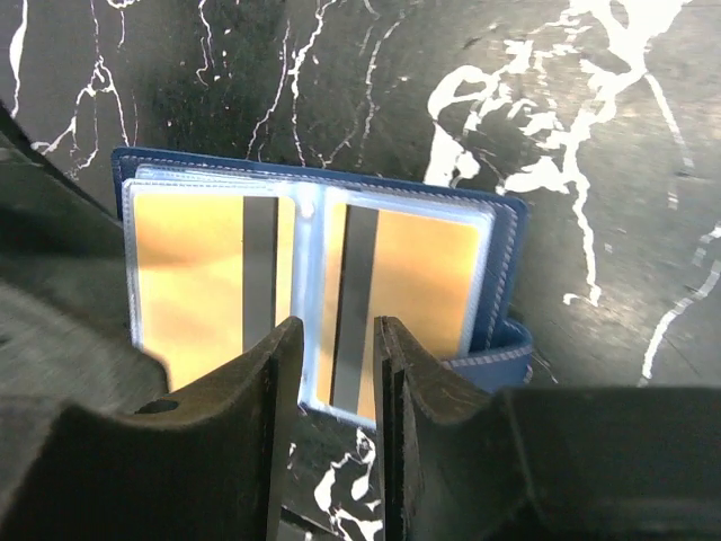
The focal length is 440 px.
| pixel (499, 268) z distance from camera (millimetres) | 147 |
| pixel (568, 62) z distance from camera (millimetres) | 133 |
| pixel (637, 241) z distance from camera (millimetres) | 142 |
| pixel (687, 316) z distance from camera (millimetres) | 143 |
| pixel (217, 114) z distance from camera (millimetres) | 173 |
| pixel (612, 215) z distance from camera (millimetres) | 142 |
